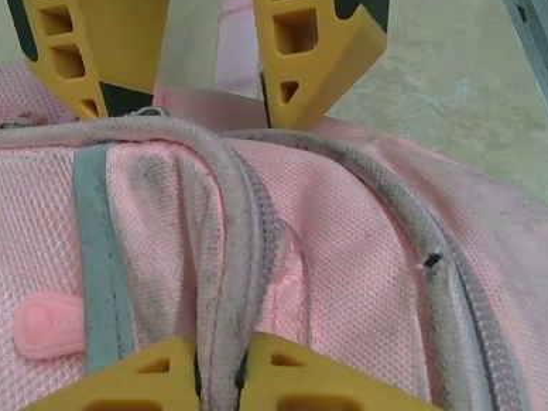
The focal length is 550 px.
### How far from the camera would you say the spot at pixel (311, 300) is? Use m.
0.102

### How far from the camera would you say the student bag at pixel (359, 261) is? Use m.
0.102

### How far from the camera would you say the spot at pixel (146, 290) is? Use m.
0.099

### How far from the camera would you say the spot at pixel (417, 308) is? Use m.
0.097

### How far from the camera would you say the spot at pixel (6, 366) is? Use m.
0.107

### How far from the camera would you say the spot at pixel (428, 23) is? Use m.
0.298

